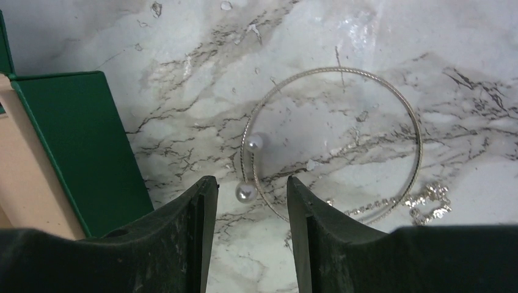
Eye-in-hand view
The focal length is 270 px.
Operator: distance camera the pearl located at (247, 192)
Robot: approximately 18.6 cm
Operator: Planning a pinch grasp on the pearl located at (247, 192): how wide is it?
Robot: approximately 1.5 cm
